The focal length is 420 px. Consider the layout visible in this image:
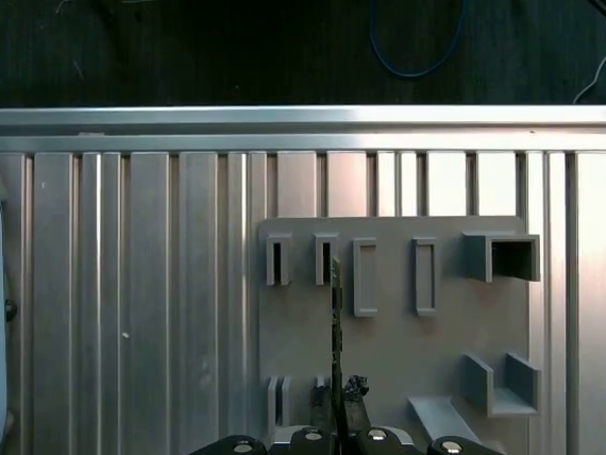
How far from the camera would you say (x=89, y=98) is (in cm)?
114.8

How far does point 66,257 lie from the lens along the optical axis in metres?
0.34

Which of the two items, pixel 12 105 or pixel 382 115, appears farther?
pixel 12 105

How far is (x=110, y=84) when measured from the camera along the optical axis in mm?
1144

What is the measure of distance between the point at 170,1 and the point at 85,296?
105.8 centimetres

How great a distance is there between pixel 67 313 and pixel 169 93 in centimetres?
92.1

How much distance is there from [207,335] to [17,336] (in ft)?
0.50

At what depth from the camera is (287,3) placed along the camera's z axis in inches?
44.37

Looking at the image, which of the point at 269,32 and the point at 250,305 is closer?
the point at 250,305

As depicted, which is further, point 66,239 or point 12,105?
point 12,105

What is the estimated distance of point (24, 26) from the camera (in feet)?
3.81

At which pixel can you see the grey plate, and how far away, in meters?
(396, 350), 0.326 meters

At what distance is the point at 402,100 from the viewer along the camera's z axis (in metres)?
1.12

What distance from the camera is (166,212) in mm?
338

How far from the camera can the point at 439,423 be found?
0.939 feet

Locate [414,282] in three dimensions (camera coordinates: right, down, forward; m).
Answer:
(0.085, 0.042, 0.321)

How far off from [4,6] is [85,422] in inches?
51.13

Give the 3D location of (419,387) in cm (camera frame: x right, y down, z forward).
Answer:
(9.1, 12.5, 32.6)

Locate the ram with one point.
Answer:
(336, 307)
